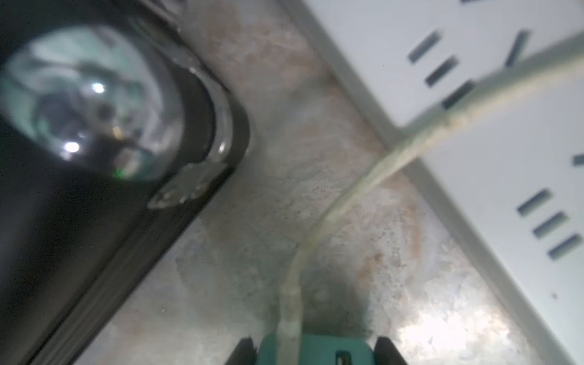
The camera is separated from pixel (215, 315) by 12 cm.
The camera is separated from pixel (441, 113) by 6 cm.
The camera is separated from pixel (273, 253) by 11 cm.
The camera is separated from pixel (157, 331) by 12 cm.
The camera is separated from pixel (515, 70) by 6 cm.
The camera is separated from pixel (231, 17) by 10 cm.
